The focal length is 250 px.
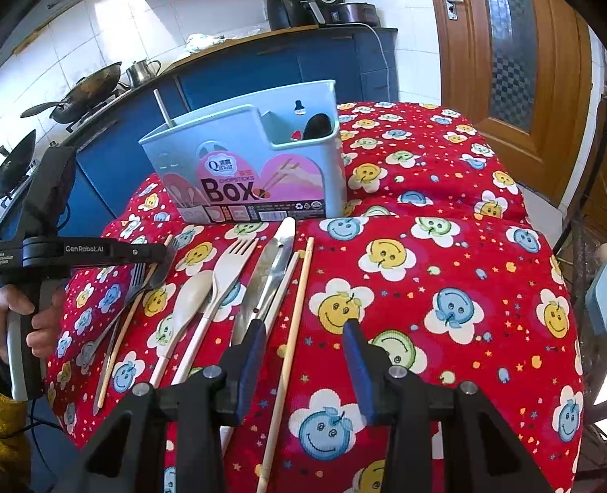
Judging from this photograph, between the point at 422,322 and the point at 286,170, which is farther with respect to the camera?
the point at 286,170

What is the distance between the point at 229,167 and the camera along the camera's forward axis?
0.628ft

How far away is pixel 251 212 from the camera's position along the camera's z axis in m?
0.225

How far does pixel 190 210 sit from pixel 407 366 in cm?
24.3

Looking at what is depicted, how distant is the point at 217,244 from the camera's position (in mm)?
216

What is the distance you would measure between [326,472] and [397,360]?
0.072 metres

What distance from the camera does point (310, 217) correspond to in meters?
0.219

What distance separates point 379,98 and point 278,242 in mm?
1391

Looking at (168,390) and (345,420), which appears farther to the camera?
(345,420)

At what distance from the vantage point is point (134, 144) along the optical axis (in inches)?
22.26

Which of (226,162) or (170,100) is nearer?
(226,162)

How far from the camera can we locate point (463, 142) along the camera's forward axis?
0.261 metres

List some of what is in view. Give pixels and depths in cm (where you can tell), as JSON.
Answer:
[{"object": "red smiley-flower cloth", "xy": [443, 285], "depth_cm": 14.1}, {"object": "cream spoon", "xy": [189, 302], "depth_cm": 16.8}, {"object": "cream fork", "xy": [230, 269], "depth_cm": 18.3}, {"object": "wooden door", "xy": [512, 56]}, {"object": "table knife", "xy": [278, 257], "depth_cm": 18.0}, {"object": "chair", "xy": [576, 233]}]

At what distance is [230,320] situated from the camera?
160 mm

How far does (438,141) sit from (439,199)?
0.113 meters

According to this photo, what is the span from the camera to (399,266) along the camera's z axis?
16.0 cm

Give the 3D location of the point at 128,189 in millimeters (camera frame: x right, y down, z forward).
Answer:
(-544, -188, 616)

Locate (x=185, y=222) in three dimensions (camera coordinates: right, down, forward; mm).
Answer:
(-137, -29, 264)
